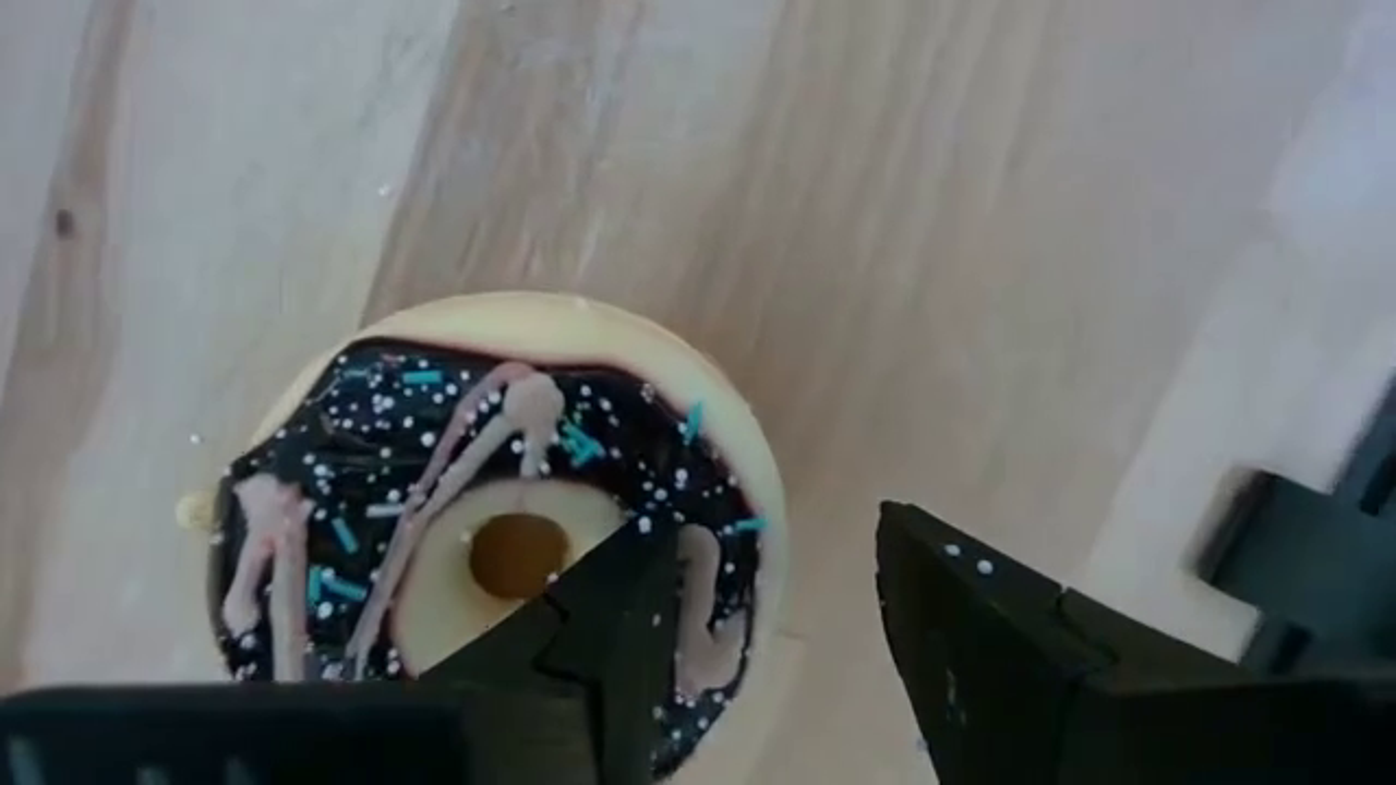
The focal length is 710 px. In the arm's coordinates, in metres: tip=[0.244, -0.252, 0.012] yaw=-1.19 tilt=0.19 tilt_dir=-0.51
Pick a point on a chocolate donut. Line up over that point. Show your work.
Chocolate donut: pixel (491, 535)
Spot straight below the gripper: (769, 523)
Error right in the image ≈ -0.041 m
Error up in the image ≈ 0.002 m
Image right, in the arm's axes = (cos(yaw), sin(yaw)) = (cos(-1.19), sin(-1.19)) = (0.372, -0.928)
Image up, in the arm's axes = (-sin(yaw), cos(yaw)) = (0.928, 0.372)
Move = error right * image right + error up * image up = -0.041 * (0.372, -0.928) + 0.002 * (0.928, 0.372) = (-0.013, 0.039) m
Target = tip + move = (0.244, -0.252) + (-0.013, 0.039) = (0.231, -0.213) m
Length of the move = sqrt((-0.013)^2 + 0.039^2) = 0.041 m
Lined up to begin with (within 0.02 m)? 0.041 >= 0.02, so no
